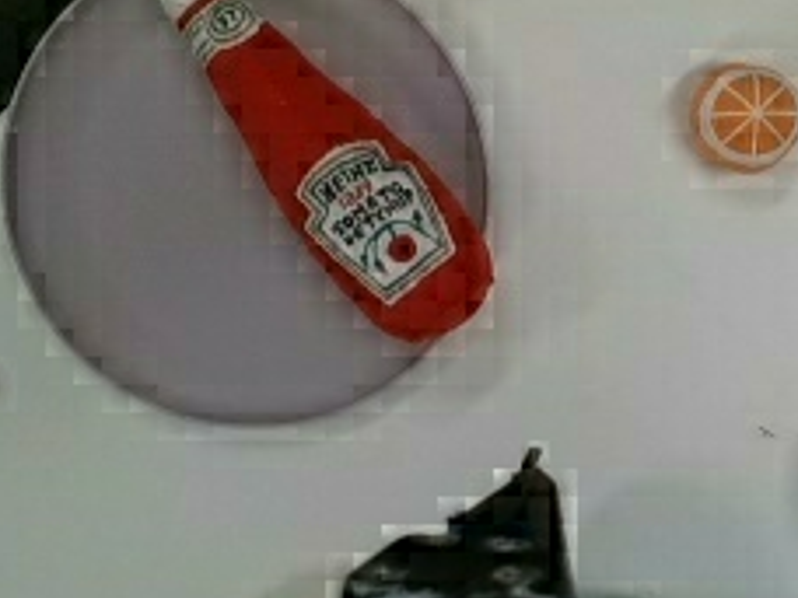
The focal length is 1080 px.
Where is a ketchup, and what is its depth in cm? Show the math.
Location: (393, 239)
Edges: (267, 188), (369, 109)
Size in pixels = √((369 − 267)² + (188 − 109)²) = 129 px
True size ≈ 6.3 cm
Distance = focal length × true size ÷ size in pixels = 1080 × 6.3 ÷ 129 = 52.7 cm
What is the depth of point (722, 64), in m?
0.571
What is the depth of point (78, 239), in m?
0.551
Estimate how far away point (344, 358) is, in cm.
56.5
